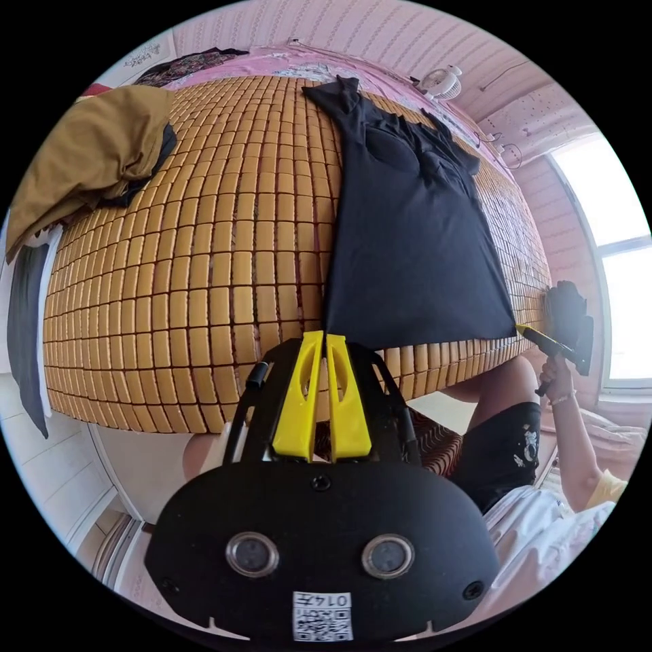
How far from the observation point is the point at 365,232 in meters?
0.200

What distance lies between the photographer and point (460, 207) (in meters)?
0.249

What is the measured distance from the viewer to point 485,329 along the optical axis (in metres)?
0.260

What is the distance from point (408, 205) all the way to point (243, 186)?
0.706 feet

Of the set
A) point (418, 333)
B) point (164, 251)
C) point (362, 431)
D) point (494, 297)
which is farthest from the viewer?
point (494, 297)

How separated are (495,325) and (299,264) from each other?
1.154ft

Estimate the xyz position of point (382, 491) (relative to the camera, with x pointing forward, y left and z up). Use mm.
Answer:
(42, -15, -46)

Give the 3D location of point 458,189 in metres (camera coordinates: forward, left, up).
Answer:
(0.256, -0.252, 0.276)

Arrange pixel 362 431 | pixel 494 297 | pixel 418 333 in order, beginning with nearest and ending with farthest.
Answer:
pixel 362 431 → pixel 418 333 → pixel 494 297

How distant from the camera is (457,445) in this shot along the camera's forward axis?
264 mm

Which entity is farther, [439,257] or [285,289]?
[439,257]

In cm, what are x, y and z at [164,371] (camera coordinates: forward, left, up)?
(14.0, 15.7, -3.7)

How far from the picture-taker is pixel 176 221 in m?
0.144

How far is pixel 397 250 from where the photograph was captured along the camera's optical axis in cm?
21.3

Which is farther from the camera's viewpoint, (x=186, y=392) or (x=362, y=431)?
(x=186, y=392)

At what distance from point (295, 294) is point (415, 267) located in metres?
0.154

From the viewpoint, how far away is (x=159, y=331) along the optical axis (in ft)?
0.460

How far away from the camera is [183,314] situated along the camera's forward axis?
147 mm

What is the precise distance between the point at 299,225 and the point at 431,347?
21.4 centimetres

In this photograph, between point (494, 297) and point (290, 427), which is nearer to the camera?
point (290, 427)

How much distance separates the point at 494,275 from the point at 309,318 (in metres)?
0.363

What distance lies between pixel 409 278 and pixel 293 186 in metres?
0.177

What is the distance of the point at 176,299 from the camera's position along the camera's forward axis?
146 mm
